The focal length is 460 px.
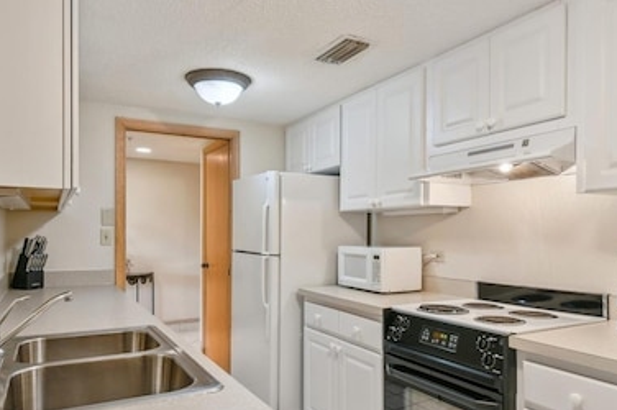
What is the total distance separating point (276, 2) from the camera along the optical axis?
1888 millimetres

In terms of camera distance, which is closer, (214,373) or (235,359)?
(214,373)

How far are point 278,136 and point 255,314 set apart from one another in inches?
60.2

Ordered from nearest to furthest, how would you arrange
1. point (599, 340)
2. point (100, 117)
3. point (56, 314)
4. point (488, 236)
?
point (599, 340)
point (56, 314)
point (488, 236)
point (100, 117)

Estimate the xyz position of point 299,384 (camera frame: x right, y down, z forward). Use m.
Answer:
(-0.06, 1.20, 2.97)

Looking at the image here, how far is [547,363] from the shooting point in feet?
5.00

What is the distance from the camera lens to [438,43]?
2274 millimetres

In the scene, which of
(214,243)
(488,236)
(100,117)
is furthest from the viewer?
(214,243)

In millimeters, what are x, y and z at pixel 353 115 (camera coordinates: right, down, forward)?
(289, -575, 3031)

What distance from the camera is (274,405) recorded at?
115 inches

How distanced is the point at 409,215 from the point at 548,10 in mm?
1431

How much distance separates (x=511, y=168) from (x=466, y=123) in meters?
0.30

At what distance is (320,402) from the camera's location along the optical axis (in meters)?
2.71

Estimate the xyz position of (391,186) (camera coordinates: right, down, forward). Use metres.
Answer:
(0.47, -0.10, 2.66)

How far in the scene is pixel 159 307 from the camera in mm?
5629

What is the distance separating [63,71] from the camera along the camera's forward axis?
142 cm

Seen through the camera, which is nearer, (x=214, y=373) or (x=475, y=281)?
(x=214, y=373)

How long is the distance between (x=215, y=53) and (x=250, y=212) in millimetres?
1211

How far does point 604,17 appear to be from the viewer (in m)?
1.71

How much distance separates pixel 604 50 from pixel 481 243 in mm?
1106

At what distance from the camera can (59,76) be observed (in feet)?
4.64

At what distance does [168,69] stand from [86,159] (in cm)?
104
